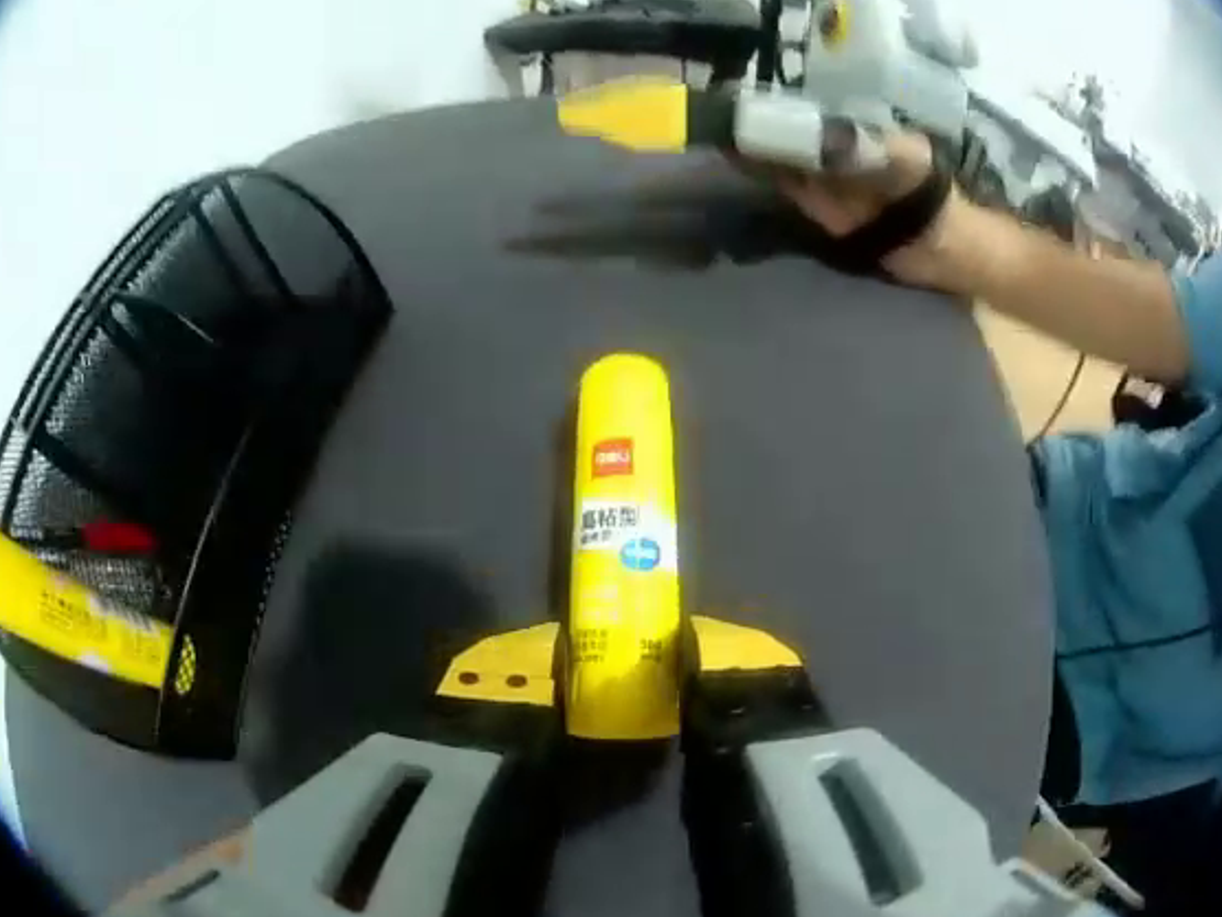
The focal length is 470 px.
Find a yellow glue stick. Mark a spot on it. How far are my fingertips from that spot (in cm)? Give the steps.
Where the fingertips would meet: at (599, 595), depth ≈ 12.4 cm
Yellow glue stick: at (623, 528), depth ≈ 11.6 cm
Forward = object depth - fingertip depth = 11.6 - 12.4 = -0.8 cm
Right of the fingertips ≈ 0.6 cm
Down from the fingertips ≈ -2.2 cm
Straight-line distance = sqrt(forward^2 + right^2 + down^2) = sqrt((-0.8)^2 + 0.6^2 + (-2.2)^2) = 2.4 cm
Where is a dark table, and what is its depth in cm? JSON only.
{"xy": [842, 460], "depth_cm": 15.5}
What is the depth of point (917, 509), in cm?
14.2
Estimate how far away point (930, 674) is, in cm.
10.8
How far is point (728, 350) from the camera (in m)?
0.186
